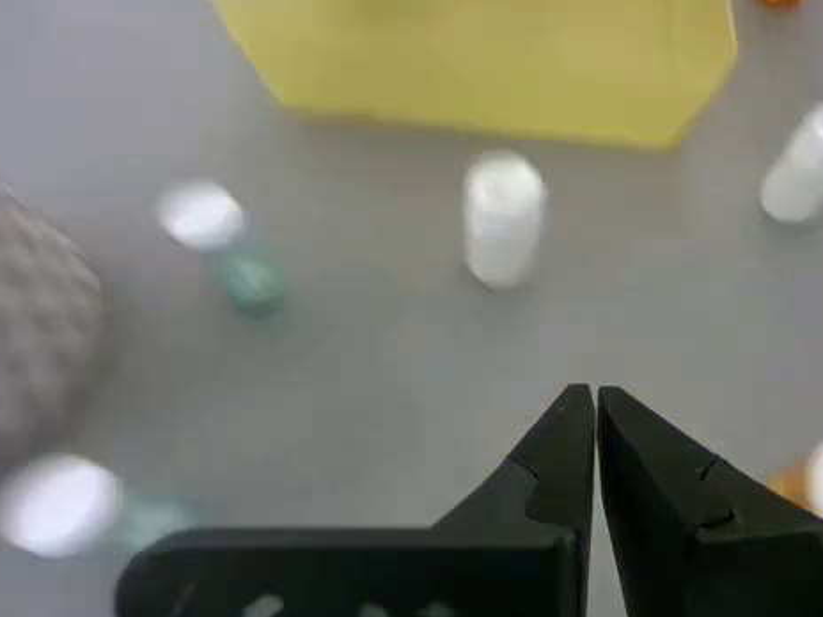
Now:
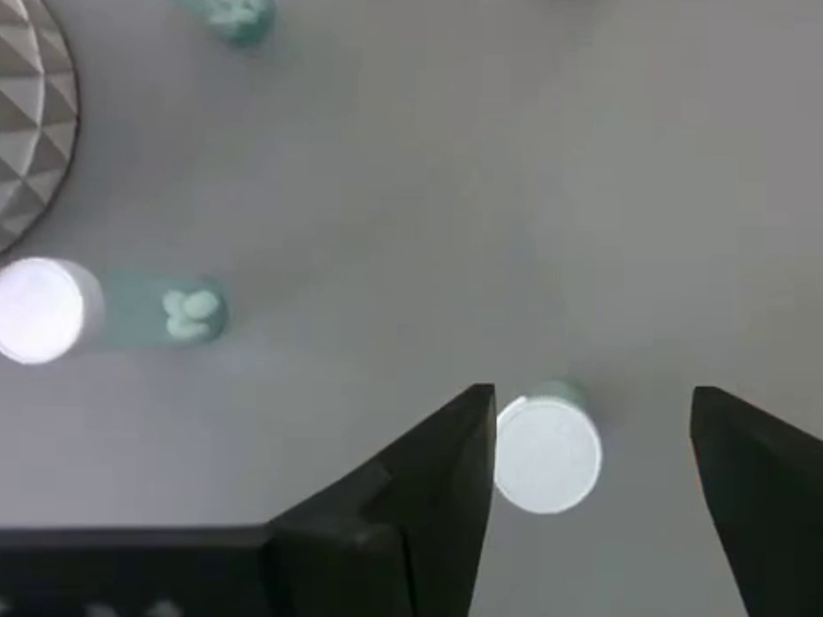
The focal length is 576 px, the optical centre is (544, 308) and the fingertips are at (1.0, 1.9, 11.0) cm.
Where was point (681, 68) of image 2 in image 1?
[582, 337]
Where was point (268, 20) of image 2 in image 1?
[279, 300]
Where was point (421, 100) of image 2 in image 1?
[389, 357]
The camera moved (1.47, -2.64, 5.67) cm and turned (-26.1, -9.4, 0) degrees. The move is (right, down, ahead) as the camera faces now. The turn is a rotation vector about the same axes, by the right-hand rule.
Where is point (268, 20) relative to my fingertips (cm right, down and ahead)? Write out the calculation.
Match in image 1: (279, 300)
Lens distortion: small
Without the rotation = (279, 300) rotated by (26.1, 9.4, 0) degrees = (364, 25)
Parallax in x = 364 - 268 = 96 px
Pixels from centre = 364 - 544 = -180 px
Depth = (focal length · move right - pixels from centre · move ahead) / parallax = (576 · 1.47 - (-180) · 5.67) / 96 = (846.72 - (-1020.6)) / 96 = 1867.32 / 96 = 19.5 cm
Right of the camera ≈ -9.5 cm
Down from the camera ≈ -9.9 cm
Offset = (right, down, depth) - fingertips = (-9.5, -9.9, 19.5) - (1.0, 1.9, 11.0) = (-10.5, -11.8, 8.5) cm
If I closed now, would that point be between the fingertips? no
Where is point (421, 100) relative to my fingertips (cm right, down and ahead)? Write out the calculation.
Match in image 1: (389, 357)
Lens distortion: small
Without the rotation = (389, 357) rotated by (26.1, 9.4, 0) degrees = (481, 86)
Parallax in x = 481 - 421 = 60 px
Pixels from centre = 481 - 544 = -63 px
Depth = (focal length · move right - pixels from centre · move ahead) / parallax = (576 · 1.47 - (-63) · 5.67) / 60 = (846.72 - (-357.21)) / 60 = 1203.93 / 60 = 20.1 cm
Right of the camera = (x - centre x) · depth / focal length = (421 - 544) · 20.1 / 576 = -4.3 cm
Down from the camera = (y - centre y) · depth / focal length = (100 - 308) · 20.1 / 576 = -7.3 cm
Offset = (right, down, depth) - fingertips = (-4.3, -7.3, 20.1) - (1.0, 1.9, 11.0) = (-5.3, -9.2, 9.1) cm
If I closed now, would that point be between the fingertips? no
